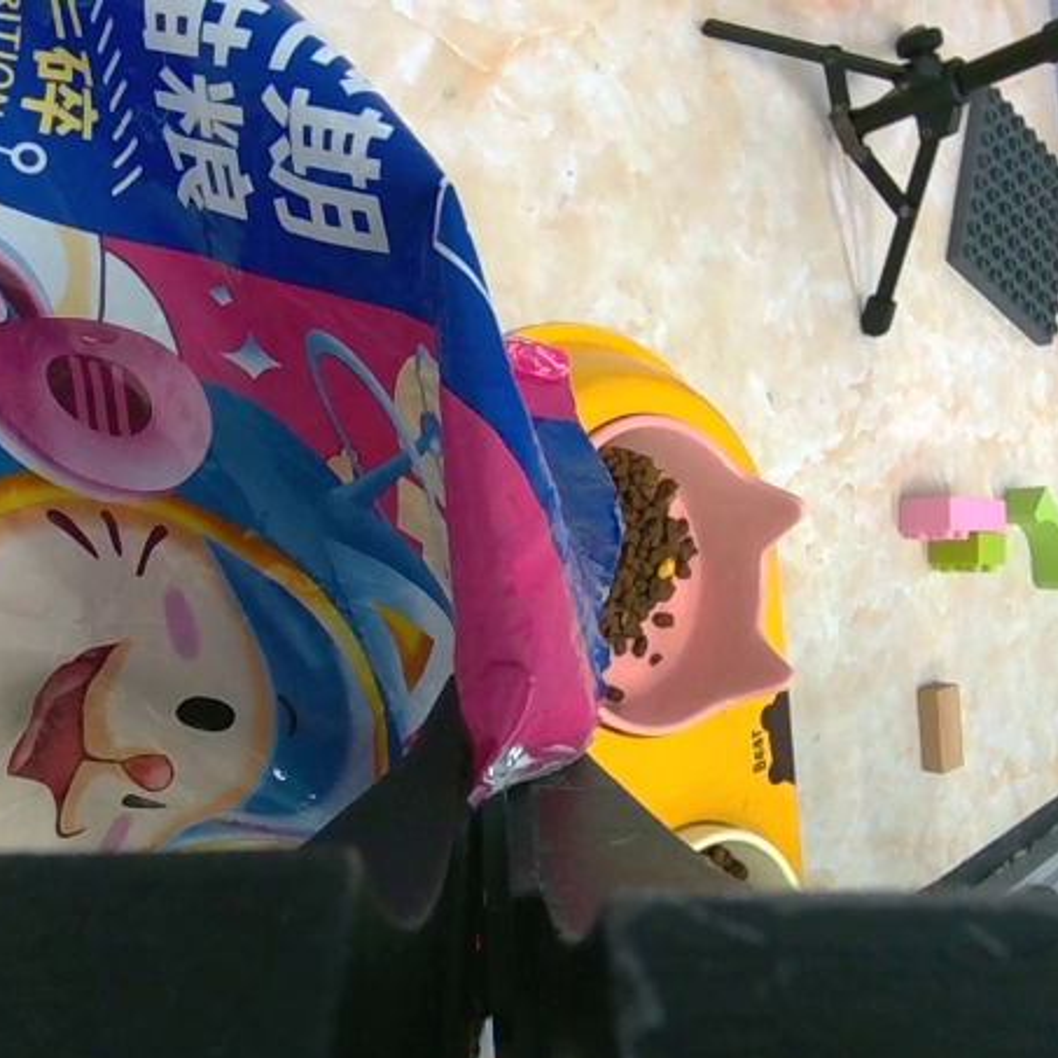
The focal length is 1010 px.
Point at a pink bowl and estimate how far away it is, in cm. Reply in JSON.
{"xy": [720, 666], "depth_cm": 43.6}
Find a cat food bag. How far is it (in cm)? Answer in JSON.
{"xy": [40, 468], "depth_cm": 17.0}
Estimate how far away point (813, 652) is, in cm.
54.3
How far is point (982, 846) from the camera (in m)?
0.65
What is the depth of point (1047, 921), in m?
0.03
